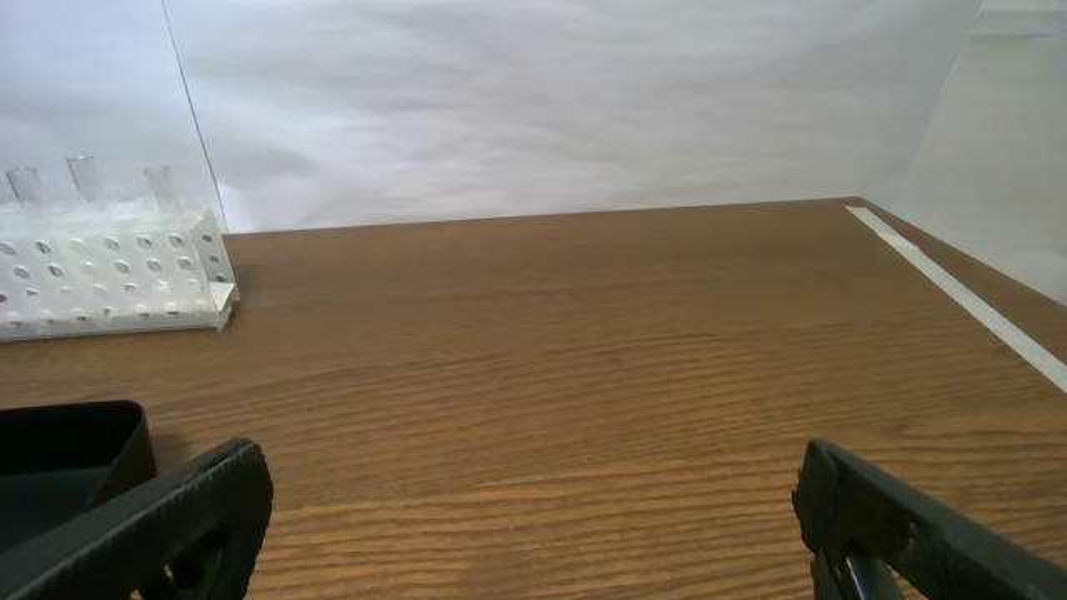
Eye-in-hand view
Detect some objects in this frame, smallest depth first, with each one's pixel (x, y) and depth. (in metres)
1. black plastic bin: [59, 462]; 0.305 m
2. white test tube rack: [92, 262]; 0.396 m

